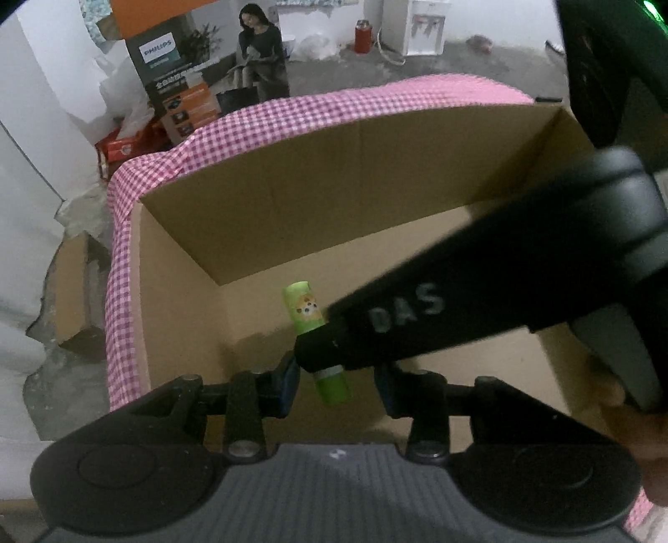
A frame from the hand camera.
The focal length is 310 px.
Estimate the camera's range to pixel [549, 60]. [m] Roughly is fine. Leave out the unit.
1.48
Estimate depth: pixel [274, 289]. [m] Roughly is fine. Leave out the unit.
0.24
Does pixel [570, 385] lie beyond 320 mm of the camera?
no
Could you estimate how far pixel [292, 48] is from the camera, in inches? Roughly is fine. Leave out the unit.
50
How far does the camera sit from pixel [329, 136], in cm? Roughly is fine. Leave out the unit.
16
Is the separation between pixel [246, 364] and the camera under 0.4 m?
yes
